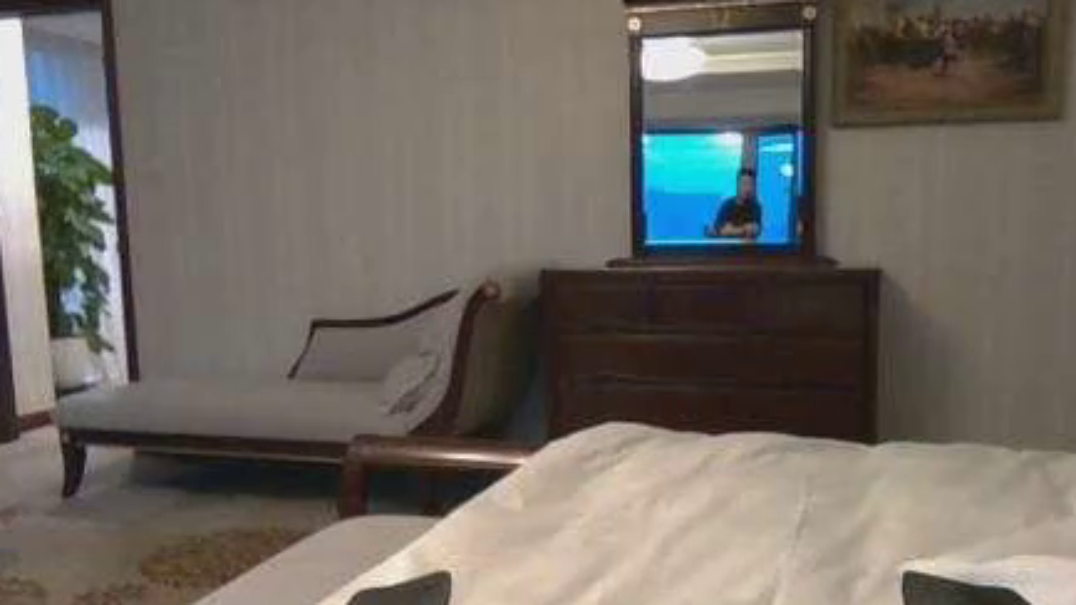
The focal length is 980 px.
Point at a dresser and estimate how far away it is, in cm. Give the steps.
Location: (730, 348)
Opposite edges: (543, 347), (875, 352)
Span in the image = √((875 − 543)² + (352 − 347)²) = 332 px
Physical span ≈ 111.4 cm
Depth = focal length × physical span / span in the image = 980 × 111.4 / 332 = 328.8 cm
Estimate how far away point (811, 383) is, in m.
3.210
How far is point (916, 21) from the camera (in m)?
3.439
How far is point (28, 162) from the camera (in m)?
4.658
